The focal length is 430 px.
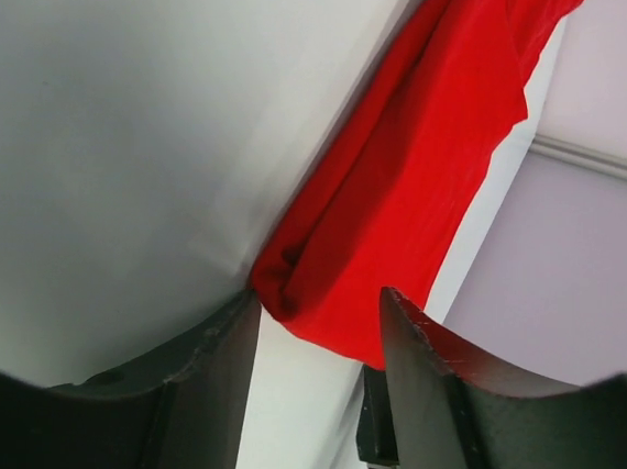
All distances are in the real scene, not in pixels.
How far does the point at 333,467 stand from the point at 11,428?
0.452m

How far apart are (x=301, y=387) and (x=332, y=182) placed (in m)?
0.137

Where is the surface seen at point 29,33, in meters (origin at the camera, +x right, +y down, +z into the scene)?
(-0.042, -0.030, 0.065)

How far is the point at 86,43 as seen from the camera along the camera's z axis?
7.2 centimetres

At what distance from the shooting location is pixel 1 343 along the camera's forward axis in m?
0.080

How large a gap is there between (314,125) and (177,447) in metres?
0.103

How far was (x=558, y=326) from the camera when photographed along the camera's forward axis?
71.2 centimetres

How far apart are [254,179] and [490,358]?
0.078m

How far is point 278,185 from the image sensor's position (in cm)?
13.8

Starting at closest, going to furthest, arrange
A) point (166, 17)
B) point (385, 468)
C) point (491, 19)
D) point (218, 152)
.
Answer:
point (166, 17) → point (218, 152) → point (491, 19) → point (385, 468)

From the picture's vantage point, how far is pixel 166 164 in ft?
0.315

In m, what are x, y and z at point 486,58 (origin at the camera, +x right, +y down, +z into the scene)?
(0.085, -0.086, 0.211)

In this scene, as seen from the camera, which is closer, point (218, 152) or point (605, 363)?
point (218, 152)

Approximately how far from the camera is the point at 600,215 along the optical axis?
744 millimetres

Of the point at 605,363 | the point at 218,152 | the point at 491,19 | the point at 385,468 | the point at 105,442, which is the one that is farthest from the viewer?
the point at 605,363

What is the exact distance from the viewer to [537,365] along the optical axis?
0.704 m

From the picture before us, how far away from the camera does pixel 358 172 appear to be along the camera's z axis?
154 millimetres

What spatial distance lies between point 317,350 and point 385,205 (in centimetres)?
11.4

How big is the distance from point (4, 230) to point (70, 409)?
0.142 feet

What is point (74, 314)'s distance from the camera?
0.298 feet

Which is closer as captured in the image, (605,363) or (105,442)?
(105,442)

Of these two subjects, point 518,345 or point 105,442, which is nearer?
point 105,442

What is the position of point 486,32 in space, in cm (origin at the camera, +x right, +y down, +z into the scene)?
(7.9, -9.2, 19.6)
